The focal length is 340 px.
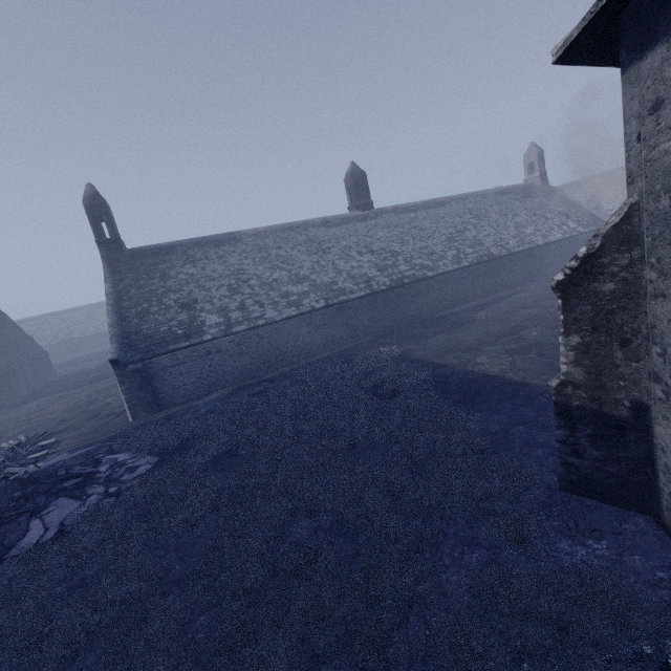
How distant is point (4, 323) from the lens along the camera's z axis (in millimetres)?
32000

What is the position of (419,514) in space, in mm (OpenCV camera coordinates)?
(1674, 3547, 6656)

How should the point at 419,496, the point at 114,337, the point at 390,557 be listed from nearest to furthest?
the point at 390,557
the point at 419,496
the point at 114,337

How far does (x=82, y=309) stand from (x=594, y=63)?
87623 mm

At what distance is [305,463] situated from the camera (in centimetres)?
874

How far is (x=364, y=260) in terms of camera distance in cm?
2427

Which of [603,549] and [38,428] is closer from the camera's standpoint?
[603,549]

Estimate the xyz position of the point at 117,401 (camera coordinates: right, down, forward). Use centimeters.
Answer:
(-1385, 417, 2136)

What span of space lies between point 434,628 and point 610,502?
3859 millimetres

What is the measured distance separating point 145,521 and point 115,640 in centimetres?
354

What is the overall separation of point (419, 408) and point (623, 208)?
6.93 metres

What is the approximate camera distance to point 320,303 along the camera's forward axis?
68.4 ft

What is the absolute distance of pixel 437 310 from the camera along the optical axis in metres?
24.9

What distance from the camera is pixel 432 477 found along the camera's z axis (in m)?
7.00

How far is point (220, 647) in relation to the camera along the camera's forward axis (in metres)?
4.84

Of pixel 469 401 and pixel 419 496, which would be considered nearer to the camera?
pixel 419 496

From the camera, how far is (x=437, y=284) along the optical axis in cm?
2470

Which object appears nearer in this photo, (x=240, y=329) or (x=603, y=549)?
(x=603, y=549)

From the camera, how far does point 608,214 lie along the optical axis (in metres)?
41.2

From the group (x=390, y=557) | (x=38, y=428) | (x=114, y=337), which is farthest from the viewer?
(x=38, y=428)

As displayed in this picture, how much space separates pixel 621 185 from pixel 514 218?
23.2 meters

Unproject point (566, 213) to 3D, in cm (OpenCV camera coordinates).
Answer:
(2313, -1222, 3356)

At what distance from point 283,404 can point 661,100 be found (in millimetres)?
12315
